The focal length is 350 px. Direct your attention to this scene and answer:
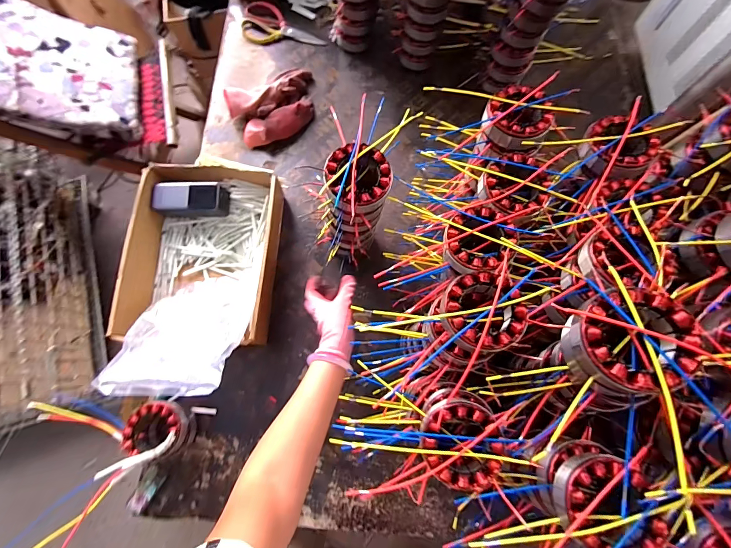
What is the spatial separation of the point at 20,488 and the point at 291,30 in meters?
1.707

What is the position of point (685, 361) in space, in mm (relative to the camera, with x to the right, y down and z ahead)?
(252, 69, 273)

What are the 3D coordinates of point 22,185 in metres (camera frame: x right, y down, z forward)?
(-0.983, -0.255, 0.993)

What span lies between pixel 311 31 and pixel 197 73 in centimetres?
48.7

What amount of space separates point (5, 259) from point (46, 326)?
20.3 cm

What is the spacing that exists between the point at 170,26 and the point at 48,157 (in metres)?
0.580

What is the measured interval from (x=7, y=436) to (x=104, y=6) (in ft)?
4.894

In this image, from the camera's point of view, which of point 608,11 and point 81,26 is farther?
point 81,26

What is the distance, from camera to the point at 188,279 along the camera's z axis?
66.5cm

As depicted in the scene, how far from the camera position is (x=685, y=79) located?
2.017 feet

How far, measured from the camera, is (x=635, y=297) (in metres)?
0.294

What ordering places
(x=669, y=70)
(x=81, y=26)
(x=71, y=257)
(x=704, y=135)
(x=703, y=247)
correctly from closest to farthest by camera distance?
1. (x=703, y=247)
2. (x=704, y=135)
3. (x=669, y=70)
4. (x=81, y=26)
5. (x=71, y=257)

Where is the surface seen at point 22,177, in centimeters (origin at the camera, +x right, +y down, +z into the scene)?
(-99.5, -27.9, 100.4)

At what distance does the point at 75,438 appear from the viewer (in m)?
1.250

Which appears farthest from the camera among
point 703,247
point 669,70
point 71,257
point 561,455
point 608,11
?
point 71,257

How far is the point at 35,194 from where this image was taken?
1032mm

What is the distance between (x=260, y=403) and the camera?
62.1 centimetres

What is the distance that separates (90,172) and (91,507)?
3.892 feet

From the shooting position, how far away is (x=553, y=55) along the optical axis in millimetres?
753

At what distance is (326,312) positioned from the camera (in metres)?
0.550

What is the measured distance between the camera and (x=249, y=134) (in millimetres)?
716

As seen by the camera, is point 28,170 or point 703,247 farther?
point 28,170

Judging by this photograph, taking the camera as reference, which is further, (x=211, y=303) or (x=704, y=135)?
(x=211, y=303)
